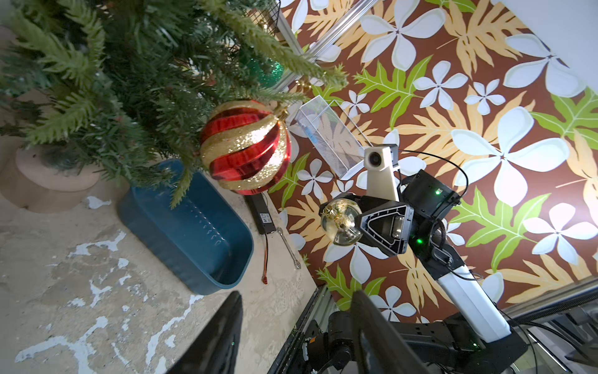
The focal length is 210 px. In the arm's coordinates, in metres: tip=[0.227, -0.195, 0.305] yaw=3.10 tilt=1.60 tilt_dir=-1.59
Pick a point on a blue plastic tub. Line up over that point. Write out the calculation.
Blue plastic tub: pixel (194, 232)
Where the gripper would land: below the picture
Error right in the picture ~ 0.007 m
Error up in the picture ~ 0.292 m
Picture right, in the arm's axes = (cos(yaw), sin(yaw)) = (cos(3.10), sin(3.10)) = (-0.999, 0.042)
Picture up, in the arm's axes = (-sin(yaw), cos(yaw)) = (-0.042, -0.999)
Move = error right * picture right + error up * picture up = 0.007 * (-0.999, 0.042) + 0.292 * (-0.042, -0.999) = (-0.019, -0.291) m
Target = tip + move = (0.227, -0.195) + (-0.019, -0.291) = (0.208, -0.486) m
Length of the move = sqrt((-0.019)**2 + (-0.291)**2) = 0.292 m
Lined up before the move (within 0.02 m)? 0.292 >= 0.02, so no
